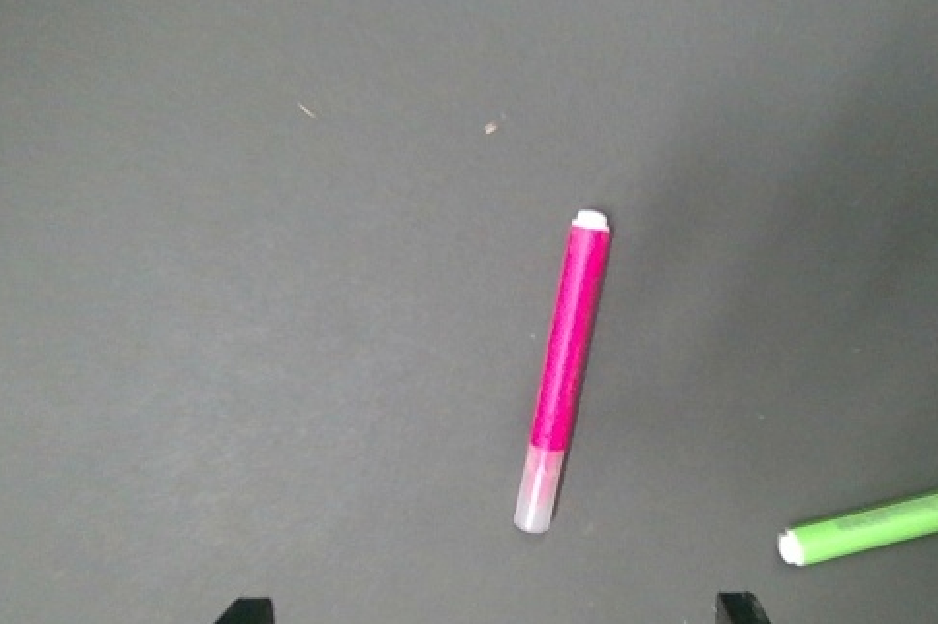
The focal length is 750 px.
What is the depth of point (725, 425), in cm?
32.2
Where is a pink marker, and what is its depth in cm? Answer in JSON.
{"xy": [590, 227], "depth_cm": 30.4}
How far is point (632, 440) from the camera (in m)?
0.32
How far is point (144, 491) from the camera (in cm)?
32.2
